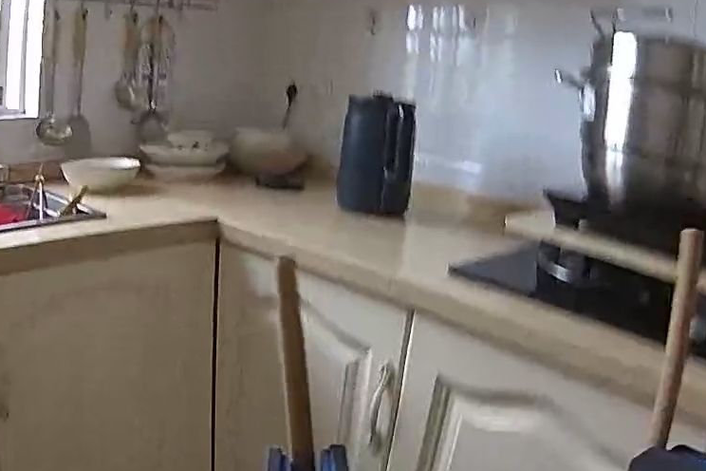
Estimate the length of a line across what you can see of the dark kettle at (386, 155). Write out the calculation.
Physical span ≈ 14.3 cm
Opposite edges: (339, 151), (414, 158)
Span in the image = √((414 - 339)² + (158 - 151)²) = 75 px
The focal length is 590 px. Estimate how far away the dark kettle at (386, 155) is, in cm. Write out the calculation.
Depth = focal length × physical span / span in the image = 590 × 14.3 / 75 = 112.5 cm
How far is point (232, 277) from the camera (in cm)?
100.5
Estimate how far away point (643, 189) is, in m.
0.672
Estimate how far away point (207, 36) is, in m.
1.468
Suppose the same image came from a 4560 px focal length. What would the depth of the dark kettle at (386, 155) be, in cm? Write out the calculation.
Depth = focal length × physical span / span in the image = 4560 × 14.3 / 75 = 869.4 cm
